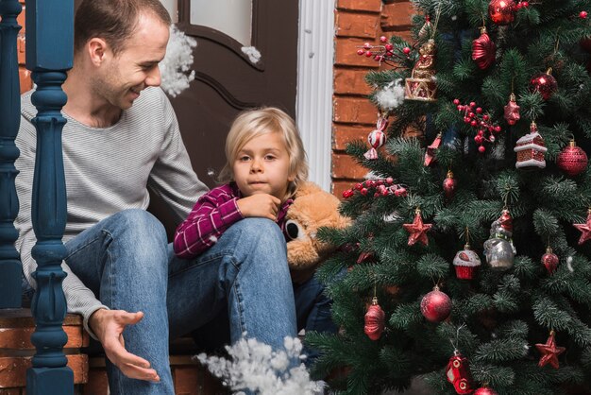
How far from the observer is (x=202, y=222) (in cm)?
341

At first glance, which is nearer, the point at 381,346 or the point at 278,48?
the point at 381,346

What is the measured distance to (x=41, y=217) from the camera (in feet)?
9.26

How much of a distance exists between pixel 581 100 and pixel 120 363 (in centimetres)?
109

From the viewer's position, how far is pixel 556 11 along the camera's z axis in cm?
307

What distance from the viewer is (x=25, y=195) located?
3332mm

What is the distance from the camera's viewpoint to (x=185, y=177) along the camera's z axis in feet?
12.7

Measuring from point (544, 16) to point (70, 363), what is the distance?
1.25 metres

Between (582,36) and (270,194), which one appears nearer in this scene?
(582,36)

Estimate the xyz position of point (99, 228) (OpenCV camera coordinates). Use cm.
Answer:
(-43, 7, 318)

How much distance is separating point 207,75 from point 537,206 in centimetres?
181

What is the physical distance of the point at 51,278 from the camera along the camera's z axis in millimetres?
2831

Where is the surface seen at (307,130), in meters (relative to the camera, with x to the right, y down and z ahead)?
(0.04, -0.22, 4.82)

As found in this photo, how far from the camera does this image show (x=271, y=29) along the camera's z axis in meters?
4.73

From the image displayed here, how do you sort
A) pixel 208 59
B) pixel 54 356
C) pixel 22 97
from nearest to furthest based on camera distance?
pixel 54 356, pixel 22 97, pixel 208 59

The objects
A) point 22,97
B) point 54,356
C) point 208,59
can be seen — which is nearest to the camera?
point 54,356

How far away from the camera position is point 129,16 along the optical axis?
11.3ft

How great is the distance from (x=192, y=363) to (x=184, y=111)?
1270mm

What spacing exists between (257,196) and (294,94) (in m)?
1.42

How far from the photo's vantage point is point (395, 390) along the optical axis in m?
3.55

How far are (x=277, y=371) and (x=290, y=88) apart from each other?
175 centimetres

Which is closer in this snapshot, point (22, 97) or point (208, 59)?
point (22, 97)

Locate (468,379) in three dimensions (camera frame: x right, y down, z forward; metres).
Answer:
(0.36, 0.37, 2.99)
